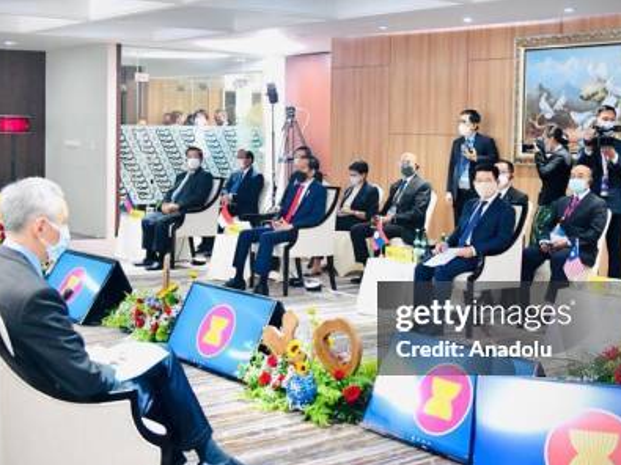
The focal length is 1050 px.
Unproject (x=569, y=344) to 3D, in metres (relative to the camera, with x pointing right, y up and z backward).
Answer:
(1.99, -0.86, -8.09)

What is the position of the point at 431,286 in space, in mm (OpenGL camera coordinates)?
(1049, -470, -9096)

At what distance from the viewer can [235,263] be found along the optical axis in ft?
35.8

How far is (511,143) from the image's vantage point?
12.2 m

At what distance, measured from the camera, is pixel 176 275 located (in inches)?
475

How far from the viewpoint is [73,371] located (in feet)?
12.7

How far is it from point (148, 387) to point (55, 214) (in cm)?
90

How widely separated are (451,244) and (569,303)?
130 centimetres

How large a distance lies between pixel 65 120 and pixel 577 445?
533 inches

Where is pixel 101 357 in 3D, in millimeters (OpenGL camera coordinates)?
(-878, -525, -4383)

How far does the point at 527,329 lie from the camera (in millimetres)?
9036

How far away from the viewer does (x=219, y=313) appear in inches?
286

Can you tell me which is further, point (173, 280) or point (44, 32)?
point (44, 32)

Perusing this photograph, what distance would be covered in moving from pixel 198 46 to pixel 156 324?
26.7 ft

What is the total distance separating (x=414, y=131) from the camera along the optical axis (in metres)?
13.4

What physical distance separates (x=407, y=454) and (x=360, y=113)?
30.0ft

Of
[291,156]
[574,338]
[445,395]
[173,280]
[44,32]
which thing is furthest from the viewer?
[291,156]

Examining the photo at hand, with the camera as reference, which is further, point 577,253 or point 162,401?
point 577,253

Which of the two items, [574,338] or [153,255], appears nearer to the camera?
[574,338]

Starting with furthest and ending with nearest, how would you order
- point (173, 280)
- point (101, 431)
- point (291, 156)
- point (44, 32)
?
point (291, 156)
point (44, 32)
point (173, 280)
point (101, 431)

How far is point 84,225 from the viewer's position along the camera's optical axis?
16.3m

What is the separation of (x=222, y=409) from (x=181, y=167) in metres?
10.4

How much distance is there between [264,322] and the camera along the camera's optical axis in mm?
6762
